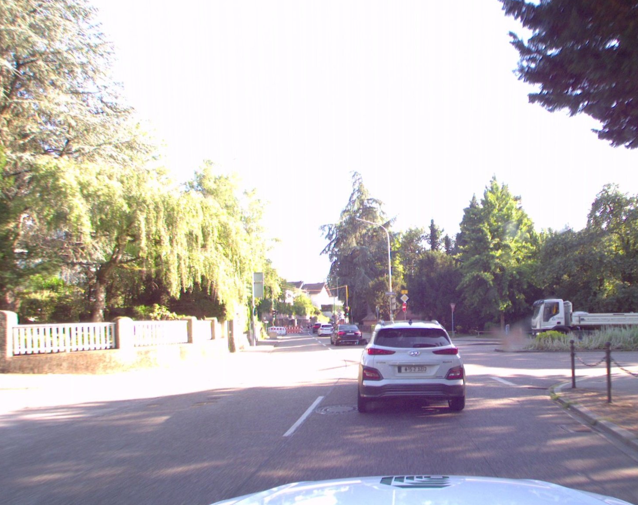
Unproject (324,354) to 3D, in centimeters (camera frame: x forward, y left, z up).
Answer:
(2072, -34, -494)

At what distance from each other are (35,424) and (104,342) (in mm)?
8150

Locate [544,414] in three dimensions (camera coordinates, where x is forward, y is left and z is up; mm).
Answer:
(5854, -3544, -2487)

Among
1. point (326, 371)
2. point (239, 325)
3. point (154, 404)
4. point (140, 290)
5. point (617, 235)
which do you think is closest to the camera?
point (154, 404)

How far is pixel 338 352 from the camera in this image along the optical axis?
69.7ft

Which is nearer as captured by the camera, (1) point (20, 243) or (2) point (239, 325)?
(1) point (20, 243)

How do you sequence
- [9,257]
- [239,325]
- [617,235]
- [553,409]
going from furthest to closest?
[617,235] → [239,325] → [9,257] → [553,409]

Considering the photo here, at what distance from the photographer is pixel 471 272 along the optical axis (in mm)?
41102

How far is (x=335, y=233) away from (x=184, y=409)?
199 feet

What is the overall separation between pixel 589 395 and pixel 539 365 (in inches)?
268

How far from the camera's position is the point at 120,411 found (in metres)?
7.82

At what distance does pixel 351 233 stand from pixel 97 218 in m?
53.9

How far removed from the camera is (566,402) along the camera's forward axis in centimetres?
638

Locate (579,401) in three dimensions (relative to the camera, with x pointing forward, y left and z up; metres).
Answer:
(6.25, -4.46, -2.47)

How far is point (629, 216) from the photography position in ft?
94.3

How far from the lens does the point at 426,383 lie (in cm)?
598

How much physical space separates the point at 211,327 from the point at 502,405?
51.8 feet

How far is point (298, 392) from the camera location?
8.95 metres

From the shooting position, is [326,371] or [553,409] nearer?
[553,409]

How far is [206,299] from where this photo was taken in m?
22.8

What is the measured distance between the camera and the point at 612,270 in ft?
103

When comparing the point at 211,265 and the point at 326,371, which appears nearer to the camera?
the point at 326,371

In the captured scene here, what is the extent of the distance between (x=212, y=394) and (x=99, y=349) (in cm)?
690
